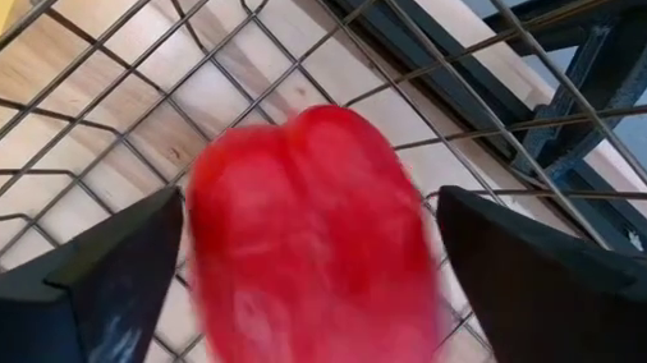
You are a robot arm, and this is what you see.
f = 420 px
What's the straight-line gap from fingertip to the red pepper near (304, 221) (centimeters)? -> About 2.2 centimeters.
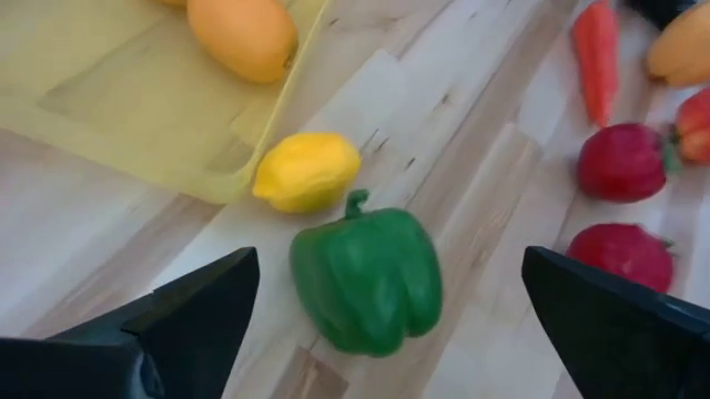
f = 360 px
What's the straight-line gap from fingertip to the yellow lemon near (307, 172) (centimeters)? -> About 11.6 centimeters.
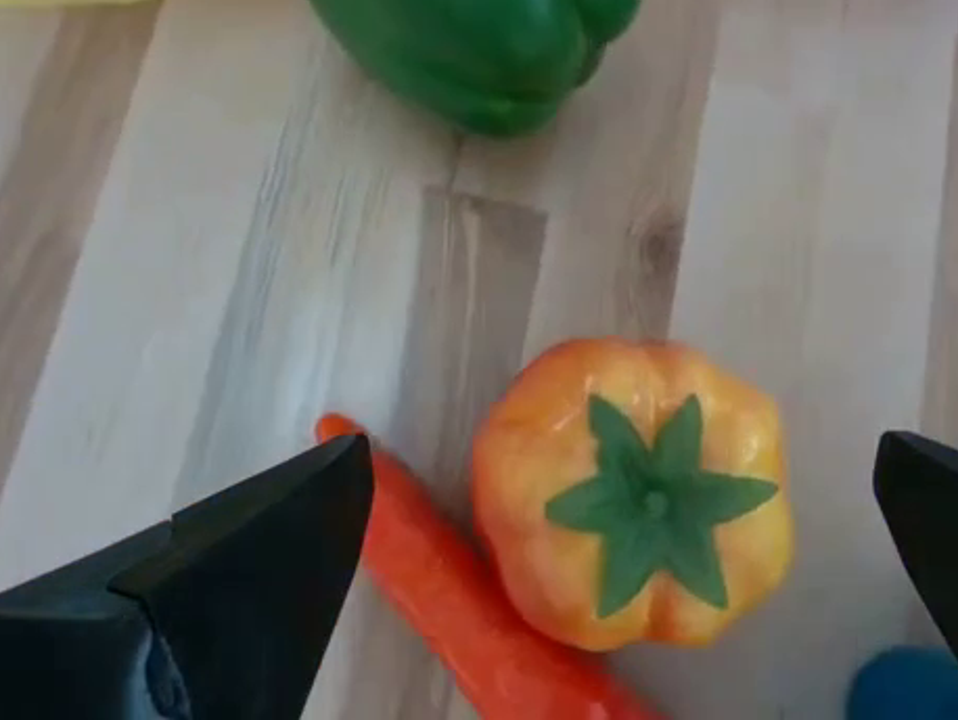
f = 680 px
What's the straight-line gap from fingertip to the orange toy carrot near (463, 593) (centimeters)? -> About 8.1 centimeters.
